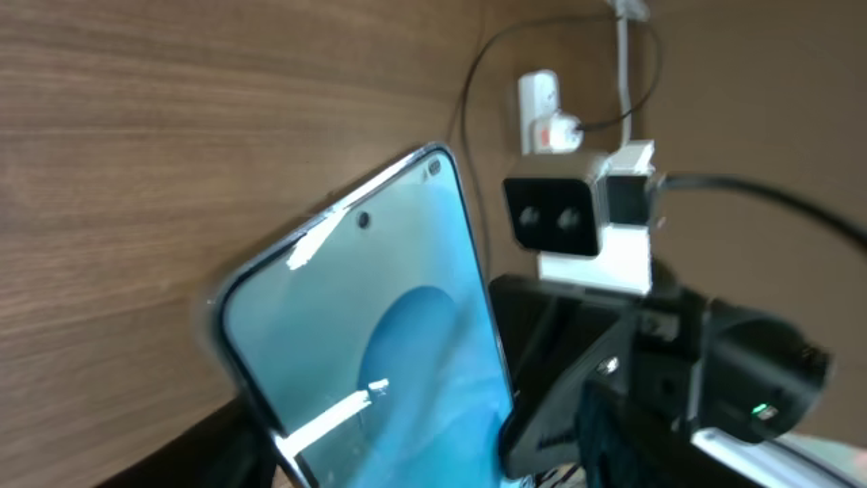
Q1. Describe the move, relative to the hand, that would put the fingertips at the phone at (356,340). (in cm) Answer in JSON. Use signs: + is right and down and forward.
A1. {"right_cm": -1.6, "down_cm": -1.0, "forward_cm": 0.8}

